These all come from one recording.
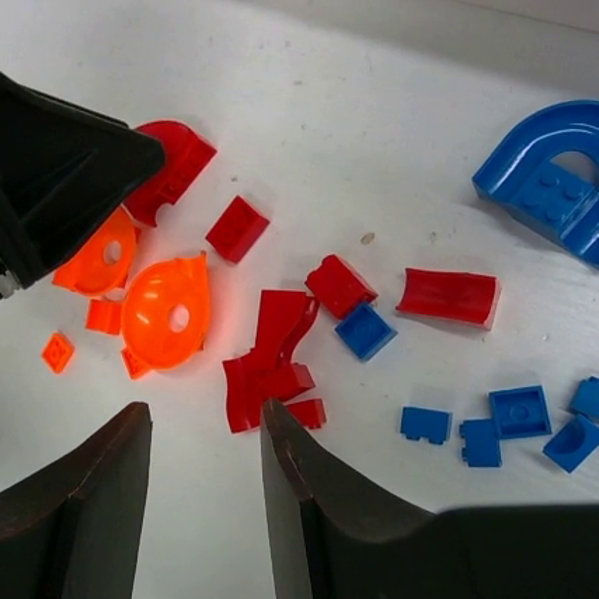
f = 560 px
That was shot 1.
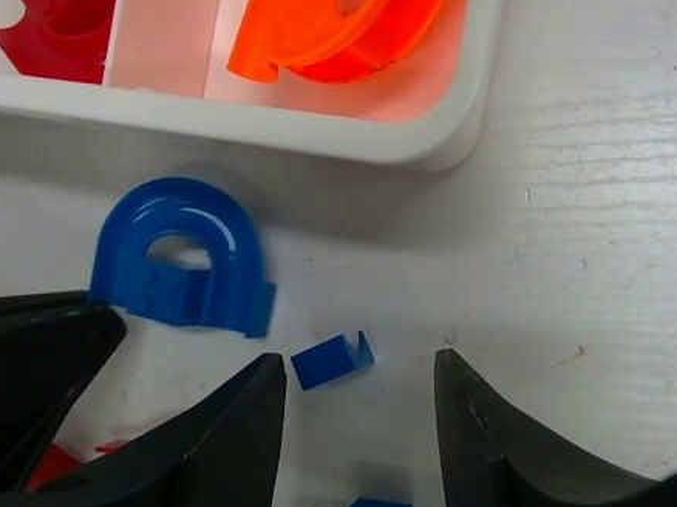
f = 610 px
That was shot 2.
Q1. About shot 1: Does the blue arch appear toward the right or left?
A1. right

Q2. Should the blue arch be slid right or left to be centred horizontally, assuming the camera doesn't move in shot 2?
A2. right

